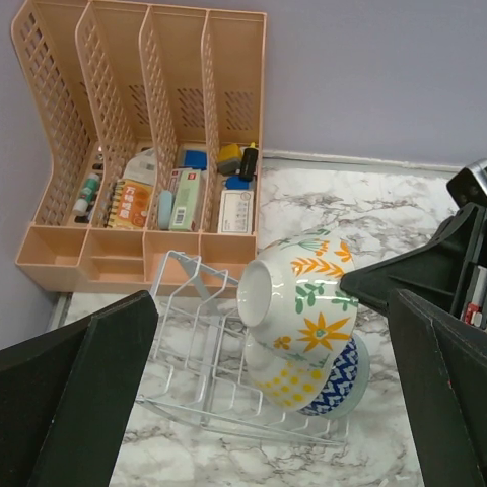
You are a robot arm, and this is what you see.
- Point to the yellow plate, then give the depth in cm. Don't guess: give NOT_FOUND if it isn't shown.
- NOT_FOUND
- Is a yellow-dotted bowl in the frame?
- yes
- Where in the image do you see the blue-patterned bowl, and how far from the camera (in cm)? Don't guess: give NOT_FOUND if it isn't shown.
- (336, 384), 43.0 cm
